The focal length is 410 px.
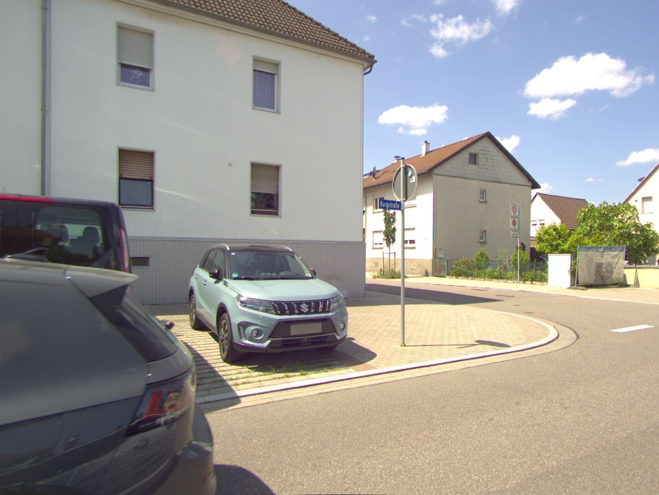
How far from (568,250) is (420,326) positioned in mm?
15211

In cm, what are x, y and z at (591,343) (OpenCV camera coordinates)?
(461, 162, 695)

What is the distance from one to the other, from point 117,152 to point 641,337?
41.0 ft

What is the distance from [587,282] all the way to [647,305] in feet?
25.8

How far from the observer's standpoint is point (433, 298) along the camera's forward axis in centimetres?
1424

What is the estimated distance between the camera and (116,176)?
1082 centimetres

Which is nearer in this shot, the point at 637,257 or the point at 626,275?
the point at 626,275

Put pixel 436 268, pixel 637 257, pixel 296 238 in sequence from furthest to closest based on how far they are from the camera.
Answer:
1. pixel 436 268
2. pixel 637 257
3. pixel 296 238

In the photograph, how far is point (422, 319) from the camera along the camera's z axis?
9365 mm

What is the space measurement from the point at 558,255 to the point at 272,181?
49.4 ft

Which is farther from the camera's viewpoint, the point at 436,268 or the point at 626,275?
the point at 436,268

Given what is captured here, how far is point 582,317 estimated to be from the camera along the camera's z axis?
9911 millimetres

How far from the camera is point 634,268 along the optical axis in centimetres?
1996

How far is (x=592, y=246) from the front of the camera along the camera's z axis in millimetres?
19074

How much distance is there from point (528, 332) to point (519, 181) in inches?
1085

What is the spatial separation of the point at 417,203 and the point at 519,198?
9.27 meters

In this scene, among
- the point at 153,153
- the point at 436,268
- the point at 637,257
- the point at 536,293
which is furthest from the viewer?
the point at 436,268

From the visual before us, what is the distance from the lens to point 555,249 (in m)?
20.3

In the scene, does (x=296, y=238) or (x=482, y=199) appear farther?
(x=482, y=199)

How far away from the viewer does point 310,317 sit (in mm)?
5437

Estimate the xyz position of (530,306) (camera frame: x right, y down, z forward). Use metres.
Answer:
(6.15, 1.72, 12.14)

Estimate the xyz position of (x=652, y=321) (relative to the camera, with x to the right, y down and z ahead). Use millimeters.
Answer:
(7612, 1660, 9253)

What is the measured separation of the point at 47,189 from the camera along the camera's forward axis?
9846 mm
